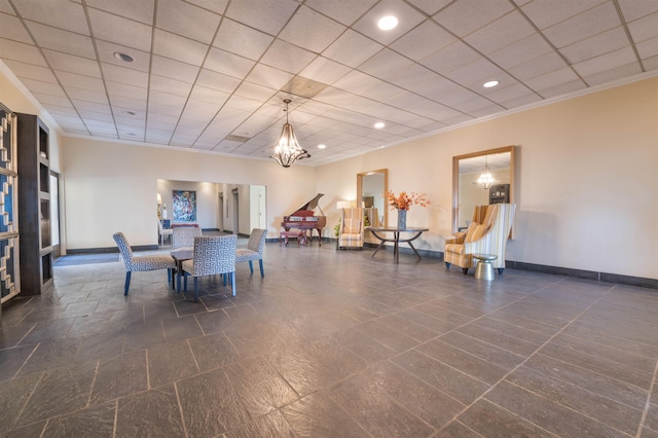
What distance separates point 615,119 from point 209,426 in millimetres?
6005

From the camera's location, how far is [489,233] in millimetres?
4547

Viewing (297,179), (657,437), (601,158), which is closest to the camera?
(657,437)

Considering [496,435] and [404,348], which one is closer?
[496,435]

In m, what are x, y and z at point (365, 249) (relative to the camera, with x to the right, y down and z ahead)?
(1.07, 0.89, 7.88)

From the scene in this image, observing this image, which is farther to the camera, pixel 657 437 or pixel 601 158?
pixel 601 158

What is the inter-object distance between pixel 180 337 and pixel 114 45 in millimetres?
3247

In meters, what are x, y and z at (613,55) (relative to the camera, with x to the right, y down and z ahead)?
(3.43, -1.98, 3.23)

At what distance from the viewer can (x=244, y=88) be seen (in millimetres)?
4070

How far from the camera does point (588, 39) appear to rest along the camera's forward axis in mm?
2943

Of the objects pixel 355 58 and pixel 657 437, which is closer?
pixel 657 437

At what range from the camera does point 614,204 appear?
397cm

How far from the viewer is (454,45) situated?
120 inches

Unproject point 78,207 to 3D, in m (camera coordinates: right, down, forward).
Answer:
(-6.28, -0.30, 6.73)

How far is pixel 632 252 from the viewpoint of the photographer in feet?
12.6

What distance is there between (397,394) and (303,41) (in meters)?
3.35

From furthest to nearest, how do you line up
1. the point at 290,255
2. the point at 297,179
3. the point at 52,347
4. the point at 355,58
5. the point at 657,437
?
1. the point at 297,179
2. the point at 290,255
3. the point at 355,58
4. the point at 52,347
5. the point at 657,437

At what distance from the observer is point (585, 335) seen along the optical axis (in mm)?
2307

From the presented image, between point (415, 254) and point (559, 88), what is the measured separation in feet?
12.8

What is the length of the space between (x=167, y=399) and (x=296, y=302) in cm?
173

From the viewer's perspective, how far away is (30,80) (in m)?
3.85

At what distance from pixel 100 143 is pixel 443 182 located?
866cm

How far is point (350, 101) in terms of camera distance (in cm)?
459
